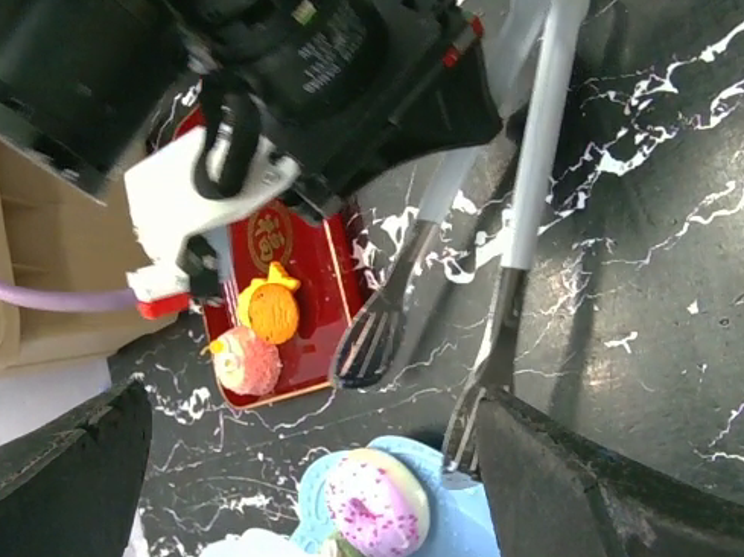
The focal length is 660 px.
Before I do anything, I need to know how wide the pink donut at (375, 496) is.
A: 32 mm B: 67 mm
B: 67 mm

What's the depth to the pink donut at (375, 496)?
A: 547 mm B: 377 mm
B: 377 mm

